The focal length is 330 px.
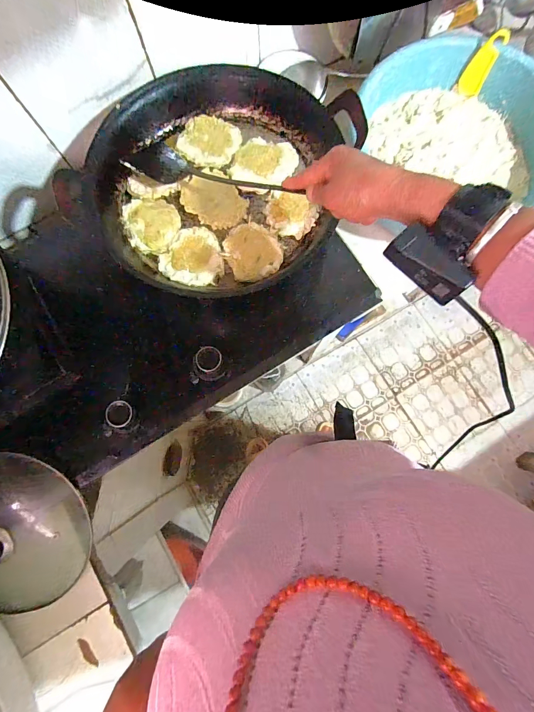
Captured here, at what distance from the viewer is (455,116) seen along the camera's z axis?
0.598 meters

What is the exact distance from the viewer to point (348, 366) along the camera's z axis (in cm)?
136.0

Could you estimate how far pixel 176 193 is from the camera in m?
0.508

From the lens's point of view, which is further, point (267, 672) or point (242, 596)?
point (242, 596)

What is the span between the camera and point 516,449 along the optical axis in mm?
1290

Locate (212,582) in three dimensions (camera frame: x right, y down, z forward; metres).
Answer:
(-0.038, 0.158, 0.230)

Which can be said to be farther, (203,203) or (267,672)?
(203,203)

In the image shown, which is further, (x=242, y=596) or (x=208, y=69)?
(x=208, y=69)

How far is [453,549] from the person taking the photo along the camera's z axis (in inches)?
7.41

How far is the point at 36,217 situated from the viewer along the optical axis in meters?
0.619

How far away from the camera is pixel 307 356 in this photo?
49.49 inches

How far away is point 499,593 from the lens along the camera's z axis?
16.3 centimetres

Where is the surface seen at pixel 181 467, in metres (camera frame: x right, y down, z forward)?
(-0.292, 0.383, 1.128)

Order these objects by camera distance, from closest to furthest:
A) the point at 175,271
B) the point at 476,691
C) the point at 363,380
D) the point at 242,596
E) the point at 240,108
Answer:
1. the point at 476,691
2. the point at 242,596
3. the point at 175,271
4. the point at 240,108
5. the point at 363,380

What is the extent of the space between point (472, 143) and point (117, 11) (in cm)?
59.9

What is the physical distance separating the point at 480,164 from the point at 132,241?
0.607 meters

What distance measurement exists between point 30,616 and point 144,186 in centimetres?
70.9

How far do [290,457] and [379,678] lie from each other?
0.218 meters

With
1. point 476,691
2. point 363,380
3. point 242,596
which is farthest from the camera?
point 363,380

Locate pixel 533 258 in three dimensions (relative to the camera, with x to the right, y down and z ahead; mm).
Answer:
(191, -70, 236)

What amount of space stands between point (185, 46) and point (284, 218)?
1.204ft

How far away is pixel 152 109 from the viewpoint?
0.508 m

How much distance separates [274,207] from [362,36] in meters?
0.390
